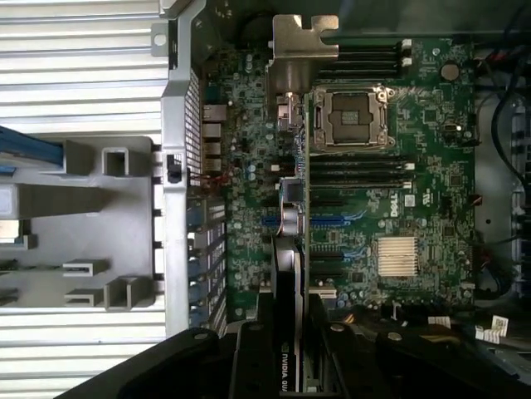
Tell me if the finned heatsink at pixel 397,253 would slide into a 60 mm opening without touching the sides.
yes
